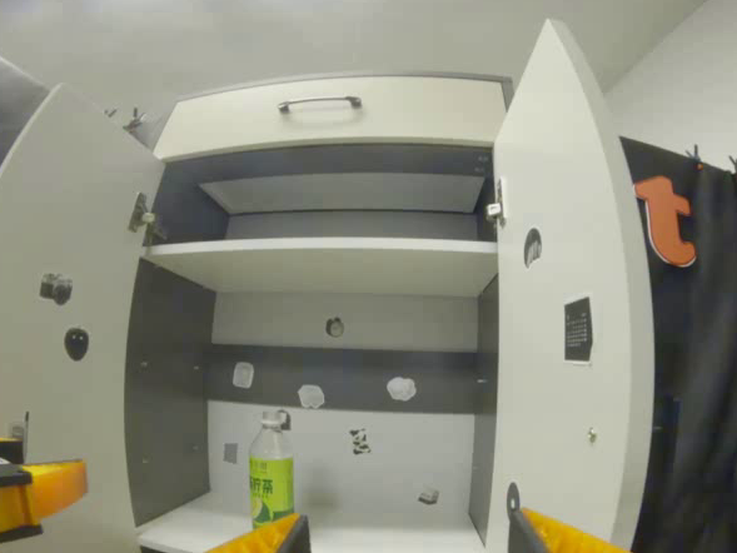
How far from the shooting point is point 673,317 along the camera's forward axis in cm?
74.8

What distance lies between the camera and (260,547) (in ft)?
0.324

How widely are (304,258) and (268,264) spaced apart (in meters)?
0.062

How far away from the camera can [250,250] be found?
493 mm

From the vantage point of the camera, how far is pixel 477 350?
2.181 ft

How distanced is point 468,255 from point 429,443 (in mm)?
386

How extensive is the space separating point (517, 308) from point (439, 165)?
30.2 cm

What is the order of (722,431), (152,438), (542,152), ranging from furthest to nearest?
1. (722,431)
2. (152,438)
3. (542,152)

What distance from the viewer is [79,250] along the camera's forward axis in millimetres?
348

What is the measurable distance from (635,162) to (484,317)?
774 millimetres

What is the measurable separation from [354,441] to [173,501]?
33.7cm

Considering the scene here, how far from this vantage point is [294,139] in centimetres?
51.7

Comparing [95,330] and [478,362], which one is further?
[478,362]

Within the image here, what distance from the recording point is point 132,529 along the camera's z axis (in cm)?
35.2

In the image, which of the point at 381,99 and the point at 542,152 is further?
the point at 381,99

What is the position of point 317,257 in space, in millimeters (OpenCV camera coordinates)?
(-66, -29, 513)

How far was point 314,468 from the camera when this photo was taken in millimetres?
628

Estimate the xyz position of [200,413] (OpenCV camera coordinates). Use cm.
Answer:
(-30.3, 25.8, 62.6)

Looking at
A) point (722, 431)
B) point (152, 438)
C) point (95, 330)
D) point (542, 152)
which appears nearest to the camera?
point (542, 152)

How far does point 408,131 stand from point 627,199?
14.82 inches

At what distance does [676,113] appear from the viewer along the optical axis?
127.7cm

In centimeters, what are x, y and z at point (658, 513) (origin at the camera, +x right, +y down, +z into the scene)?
(70.1, 60.8, 60.8)

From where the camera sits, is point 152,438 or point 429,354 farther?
point 429,354
